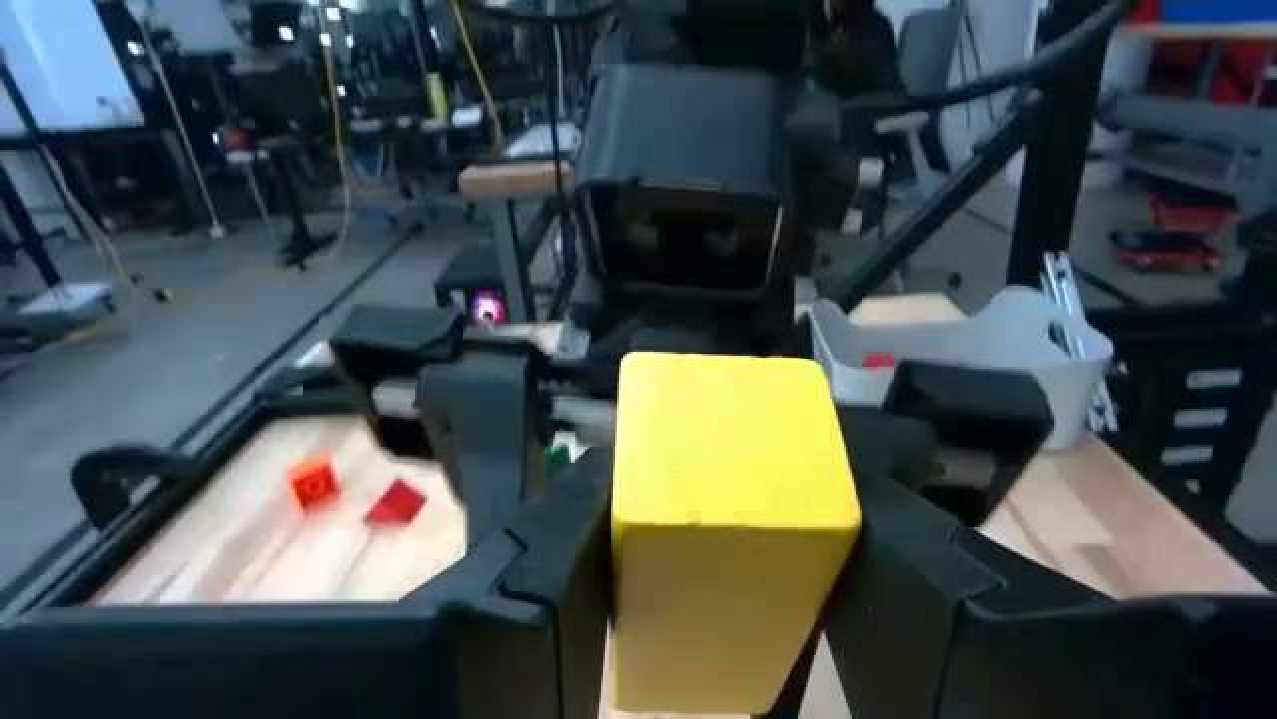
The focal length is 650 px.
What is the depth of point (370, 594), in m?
0.41
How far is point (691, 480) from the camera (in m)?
0.08
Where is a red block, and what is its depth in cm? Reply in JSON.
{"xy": [402, 502], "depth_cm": 48.4}
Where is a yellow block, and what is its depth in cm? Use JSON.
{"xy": [733, 488], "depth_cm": 7.8}
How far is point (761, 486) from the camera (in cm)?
7.8
